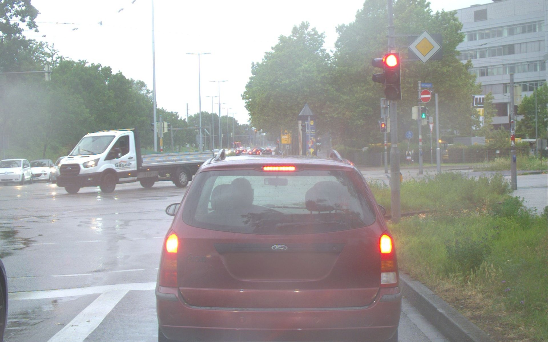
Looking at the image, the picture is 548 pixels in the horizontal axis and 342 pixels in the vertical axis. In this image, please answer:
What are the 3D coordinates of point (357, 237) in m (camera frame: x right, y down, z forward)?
(0.53, 0.43, 6.08)

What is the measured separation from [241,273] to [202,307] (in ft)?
1.12

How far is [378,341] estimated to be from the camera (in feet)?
19.8

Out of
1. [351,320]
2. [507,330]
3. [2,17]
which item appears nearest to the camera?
[351,320]

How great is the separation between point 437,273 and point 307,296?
4.54m

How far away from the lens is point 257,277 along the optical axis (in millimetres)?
6138

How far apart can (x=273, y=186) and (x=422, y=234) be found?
755cm

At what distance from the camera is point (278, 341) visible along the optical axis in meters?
6.05

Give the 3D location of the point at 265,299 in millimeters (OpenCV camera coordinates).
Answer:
(-42, 815, 6094)

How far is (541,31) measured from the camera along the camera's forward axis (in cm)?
706

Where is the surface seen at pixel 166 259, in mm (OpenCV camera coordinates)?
(-660, 570, 6117)

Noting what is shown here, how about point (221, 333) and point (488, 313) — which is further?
point (488, 313)

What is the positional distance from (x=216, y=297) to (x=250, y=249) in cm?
36

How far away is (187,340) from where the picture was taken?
6.08 m

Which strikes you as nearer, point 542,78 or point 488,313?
point 542,78

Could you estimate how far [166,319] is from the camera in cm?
609

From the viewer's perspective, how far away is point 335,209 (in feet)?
20.3

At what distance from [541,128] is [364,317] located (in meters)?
2.10

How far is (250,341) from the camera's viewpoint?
6069 mm

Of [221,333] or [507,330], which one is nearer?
[221,333]

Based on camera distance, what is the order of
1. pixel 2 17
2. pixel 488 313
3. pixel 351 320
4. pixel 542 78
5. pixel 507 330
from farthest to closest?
pixel 2 17 → pixel 488 313 → pixel 507 330 → pixel 542 78 → pixel 351 320

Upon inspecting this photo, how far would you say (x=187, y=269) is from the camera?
6.13 metres

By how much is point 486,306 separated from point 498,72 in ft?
8.39
